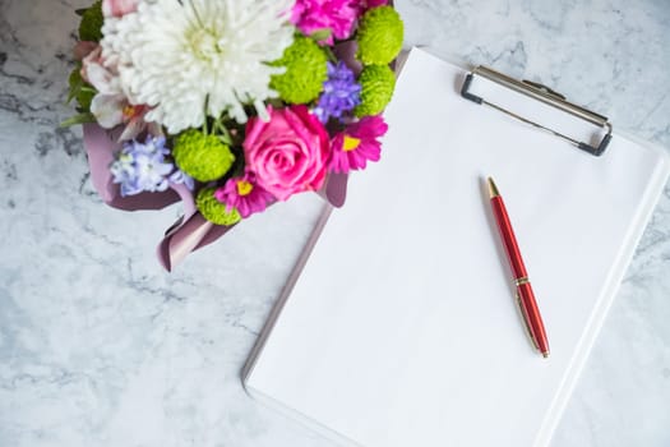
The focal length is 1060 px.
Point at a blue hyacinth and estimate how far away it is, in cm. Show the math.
Pixel: (146, 167)
Opposite edges: (112, 164), (192, 179)
Apparent span = sqrt((192 - 112)^2 + (179 - 164)^2) = 81 px
Real span: about 5.0 cm
Distance from the camera = focal length * real span / apparent span = 1060 * 5.0 / 81 = 65.4 cm
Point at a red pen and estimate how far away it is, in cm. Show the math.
Pixel: (518, 273)
Opposite edges: (489, 178), (545, 358)
Apparent span = sqrt((545 - 489)^2 + (358 - 178)^2) = 189 px
Real span: about 14.1 cm
Distance from the camera = focal length * real span / apparent span = 1060 * 14.1 / 189 = 79.1 cm
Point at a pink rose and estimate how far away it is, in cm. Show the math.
Pixel: (287, 151)
Opposite edges: (278, 110), (295, 192)
Apparent span = sqrt((295 - 278)^2 + (192 - 110)^2) = 84 px
Real span: about 5.0 cm
Distance from the camera = focal length * real span / apparent span = 1060 * 5.0 / 84 = 63.1 cm
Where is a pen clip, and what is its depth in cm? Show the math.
Pixel: (526, 321)
Opposite edges: (517, 285), (536, 349)
Apparent span = sqrt((536 - 517)^2 + (349 - 285)^2) = 67 px
Real span: about 5.0 cm
Distance from the camera = focal length * real span / apparent span = 1060 * 5.0 / 67 = 79.1 cm
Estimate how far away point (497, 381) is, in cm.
80.0
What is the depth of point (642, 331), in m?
0.833
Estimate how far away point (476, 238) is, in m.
0.812
